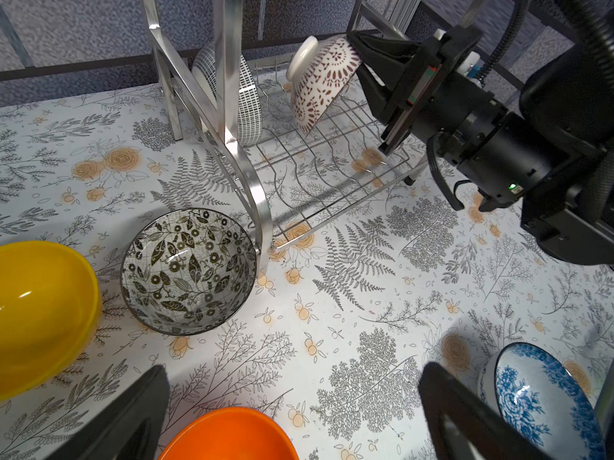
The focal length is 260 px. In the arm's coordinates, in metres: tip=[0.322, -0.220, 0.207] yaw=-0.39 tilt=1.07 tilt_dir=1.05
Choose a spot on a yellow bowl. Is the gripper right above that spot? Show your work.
Yellow bowl: at (7, 318)
Where the gripper would land: (248, 398)
Offset right in the picture ~ -0.212 m
Offset up in the picture ~ 0.052 m
Picture right, in the arm's axes = (cos(yaw), sin(yaw)) = (cos(-0.39), sin(-0.39)) = (0.925, -0.380)
Picture up, in the arm's axes = (-sin(yaw), cos(yaw)) = (0.380, 0.925)
Move = offset right * picture right + offset up * picture up = -0.212 * (0.925, -0.380) + 0.052 * (0.380, 0.925) = (-0.176, 0.129) m
Target = tip + move = (0.322, -0.220) + (-0.176, 0.129) = (0.146, -0.091) m
Distance to move = sqrt((-0.176)**2 + 0.129**2) = 0.218 m
Lined up (within 0.02 m)? 0.218 >= 0.02, so no
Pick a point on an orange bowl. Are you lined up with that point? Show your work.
Orange bowl: at (231, 434)
Where the gripper would land: (248, 398)
Offset right in the picture ~ -0.014 m
Offset up in the picture ~ -0.025 m
Picture right, in the arm's axes = (cos(yaw), sin(yaw)) = (cos(-0.39), sin(-0.39)) = (0.925, -0.380)
Picture up, in the arm's axes = (-sin(yaw), cos(yaw)) = (0.380, 0.925)
Move = offset right * picture right + offset up * picture up = -0.014 * (0.925, -0.380) + (-0.025) * (0.380, 0.925) = (-0.022, -0.018) m
Target = tip + move = (0.322, -0.220) + (-0.022, -0.018) = (0.300, -0.238) m
Distance to move = sqrt((-0.022)**2 + (-0.018)**2) = 0.028 m
Lined up (within 0.02 m)? 0.028 >= 0.02, so no
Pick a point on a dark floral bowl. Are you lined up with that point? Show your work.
Dark floral bowl: at (187, 271)
Where the gripper would land: (248, 398)
Offset right in the picture ~ -0.078 m
Offset up in the picture ~ 0.110 m
Picture right, in the arm's axes = (cos(yaw), sin(yaw)) = (cos(-0.39), sin(-0.39)) = (0.925, -0.380)
Picture up, in the arm's axes = (-sin(yaw), cos(yaw)) = (0.380, 0.925)
Move = offset right * picture right + offset up * picture up = -0.078 * (0.925, -0.380) + 0.110 * (0.380, 0.925) = (-0.030, 0.131) m
Target = tip + move = (0.322, -0.220) + (-0.030, 0.131) = (0.292, -0.089) m
Distance to move = sqrt((-0.030)**2 + 0.131**2) = 0.134 m
Lined up (within 0.02 m)? 0.134 >= 0.02, so no
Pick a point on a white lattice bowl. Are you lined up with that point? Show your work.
White lattice bowl: at (248, 103)
Where the gripper would land: (248, 398)
Offset right in the picture ~ -0.033 m
Offset up in the picture ~ 0.245 m
Picture right, in the arm's axes = (cos(yaw), sin(yaw)) = (cos(-0.39), sin(-0.39)) = (0.925, -0.380)
Picture up, in the arm's axes = (-sin(yaw), cos(yaw)) = (0.380, 0.925)
Move = offset right * picture right + offset up * picture up = -0.033 * (0.925, -0.380) + 0.245 * (0.380, 0.925) = (0.063, 0.239) m
Target = tip + move = (0.322, -0.220) + (0.063, 0.239) = (0.385, 0.019) m
Distance to move = sqrt(0.063**2 + 0.239**2) = 0.247 m
Lined up (within 0.02 m)? 0.247 >= 0.02, so no
